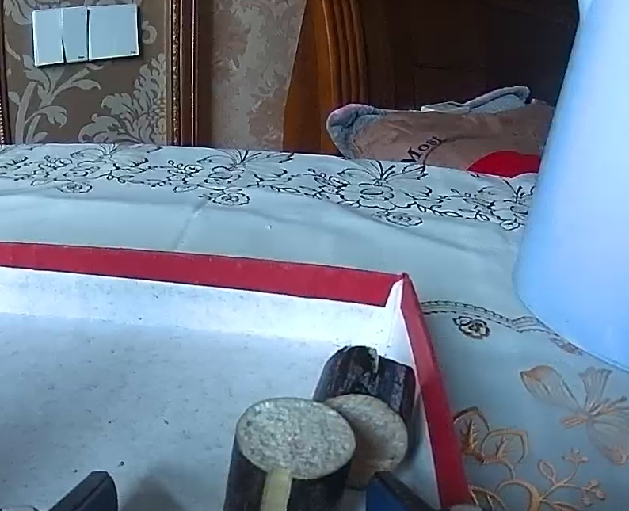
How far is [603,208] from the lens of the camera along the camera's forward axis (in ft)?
0.860

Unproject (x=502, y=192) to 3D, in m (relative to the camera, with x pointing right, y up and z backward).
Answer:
(0.164, 0.058, -0.495)

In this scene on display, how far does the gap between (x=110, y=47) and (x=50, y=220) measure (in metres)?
0.610

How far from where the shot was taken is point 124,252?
9.62 inches

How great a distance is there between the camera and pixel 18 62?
0.772 meters

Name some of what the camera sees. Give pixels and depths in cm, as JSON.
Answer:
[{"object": "sugarcane chunk", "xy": [292, 480], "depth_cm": 13.4}]

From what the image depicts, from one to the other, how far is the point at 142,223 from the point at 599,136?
268 mm

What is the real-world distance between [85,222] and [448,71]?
1135mm

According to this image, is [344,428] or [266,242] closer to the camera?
[344,428]

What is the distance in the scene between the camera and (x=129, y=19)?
863mm

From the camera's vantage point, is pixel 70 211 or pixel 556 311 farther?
pixel 70 211

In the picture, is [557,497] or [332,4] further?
[332,4]

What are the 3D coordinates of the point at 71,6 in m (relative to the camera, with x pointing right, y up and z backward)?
(-0.355, 0.395, -0.797)

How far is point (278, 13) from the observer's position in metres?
1.107

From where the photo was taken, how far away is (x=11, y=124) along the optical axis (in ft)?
2.620

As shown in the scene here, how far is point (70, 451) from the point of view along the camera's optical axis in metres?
0.175

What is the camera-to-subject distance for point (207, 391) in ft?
0.691

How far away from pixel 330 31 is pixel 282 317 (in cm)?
91.8
